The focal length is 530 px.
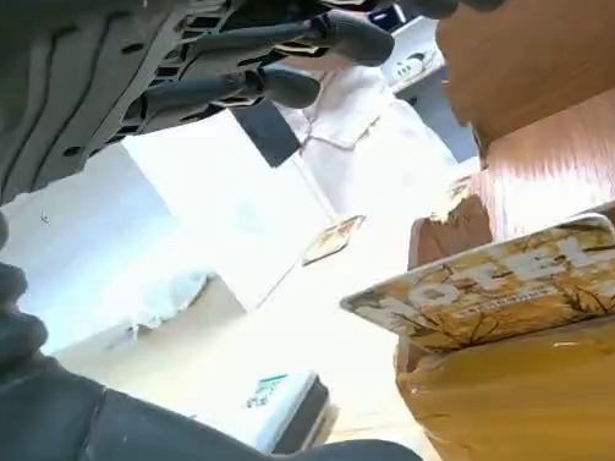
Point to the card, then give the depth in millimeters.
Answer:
(512, 289), 97 millimeters

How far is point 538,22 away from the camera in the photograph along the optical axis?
208 millimetres

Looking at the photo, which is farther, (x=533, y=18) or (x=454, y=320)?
(x=533, y=18)

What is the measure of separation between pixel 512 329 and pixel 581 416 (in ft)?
0.083

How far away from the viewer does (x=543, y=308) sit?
0.334ft

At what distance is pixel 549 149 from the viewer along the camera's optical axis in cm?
21.0

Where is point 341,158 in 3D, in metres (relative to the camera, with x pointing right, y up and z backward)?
(0.060, 0.120, -0.890)

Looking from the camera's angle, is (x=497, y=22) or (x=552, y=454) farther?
(x=497, y=22)

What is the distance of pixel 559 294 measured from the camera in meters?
0.096

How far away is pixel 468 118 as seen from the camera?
240 millimetres

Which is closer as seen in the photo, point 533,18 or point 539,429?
point 539,429

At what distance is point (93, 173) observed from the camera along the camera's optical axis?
0.782 metres

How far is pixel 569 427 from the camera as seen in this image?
11.1 cm

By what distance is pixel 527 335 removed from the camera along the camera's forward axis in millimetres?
111

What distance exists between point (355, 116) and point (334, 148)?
0.067 meters

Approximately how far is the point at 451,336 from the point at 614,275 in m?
0.041

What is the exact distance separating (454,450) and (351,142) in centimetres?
78.7

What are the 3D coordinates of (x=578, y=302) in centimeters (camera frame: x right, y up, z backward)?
(5.4, -1.4, -9.8)
